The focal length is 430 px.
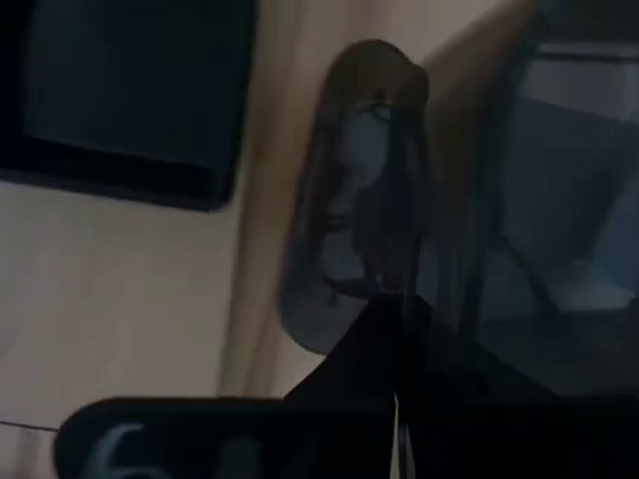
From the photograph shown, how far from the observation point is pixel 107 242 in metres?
0.242

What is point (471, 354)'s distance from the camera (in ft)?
0.234

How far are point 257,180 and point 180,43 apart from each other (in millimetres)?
83

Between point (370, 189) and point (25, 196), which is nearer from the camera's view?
point (370, 189)

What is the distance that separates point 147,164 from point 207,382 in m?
0.120

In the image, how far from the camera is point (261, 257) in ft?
0.872

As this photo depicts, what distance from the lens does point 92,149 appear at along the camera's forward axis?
21.8 cm

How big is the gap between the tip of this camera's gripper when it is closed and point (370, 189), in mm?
92

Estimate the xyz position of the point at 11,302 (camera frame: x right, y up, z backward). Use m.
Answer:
(-0.168, -0.035, -0.252)

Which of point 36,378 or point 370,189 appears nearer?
point 370,189

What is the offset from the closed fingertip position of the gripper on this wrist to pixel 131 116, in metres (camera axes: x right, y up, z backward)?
(-0.111, 0.080, -0.109)

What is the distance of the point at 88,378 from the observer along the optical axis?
0.812ft

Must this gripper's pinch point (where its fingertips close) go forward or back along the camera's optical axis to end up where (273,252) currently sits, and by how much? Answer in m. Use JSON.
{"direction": "forward", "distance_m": 0.157}

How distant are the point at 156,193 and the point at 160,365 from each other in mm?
101

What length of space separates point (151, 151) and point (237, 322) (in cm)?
10.1

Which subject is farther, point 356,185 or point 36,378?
point 36,378

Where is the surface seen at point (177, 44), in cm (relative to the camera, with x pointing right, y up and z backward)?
(-6.8, 9.4, -21.5)

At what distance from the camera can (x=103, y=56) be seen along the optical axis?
0.218 meters

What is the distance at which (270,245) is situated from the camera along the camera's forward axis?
26.5 centimetres

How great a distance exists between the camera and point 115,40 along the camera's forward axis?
0.216 metres

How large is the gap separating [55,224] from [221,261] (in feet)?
0.311

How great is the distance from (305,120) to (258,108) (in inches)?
1.12

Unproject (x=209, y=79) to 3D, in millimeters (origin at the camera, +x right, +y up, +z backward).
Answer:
(-53, 78, -216)

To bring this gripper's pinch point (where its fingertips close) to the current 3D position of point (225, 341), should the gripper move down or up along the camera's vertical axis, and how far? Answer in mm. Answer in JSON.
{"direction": "down", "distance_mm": 36}

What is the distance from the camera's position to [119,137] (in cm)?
21.8
